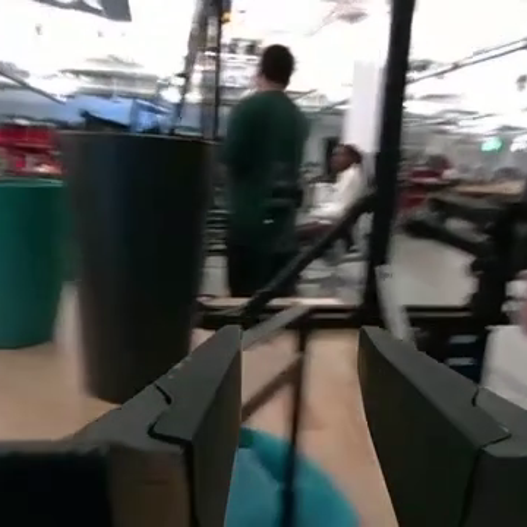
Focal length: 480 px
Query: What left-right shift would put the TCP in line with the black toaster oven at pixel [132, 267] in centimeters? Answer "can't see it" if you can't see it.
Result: can't see it
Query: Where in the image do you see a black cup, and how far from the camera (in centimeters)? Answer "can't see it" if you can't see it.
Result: [138, 256], 21.6 cm
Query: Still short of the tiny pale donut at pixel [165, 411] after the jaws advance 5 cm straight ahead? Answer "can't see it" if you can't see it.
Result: can't see it
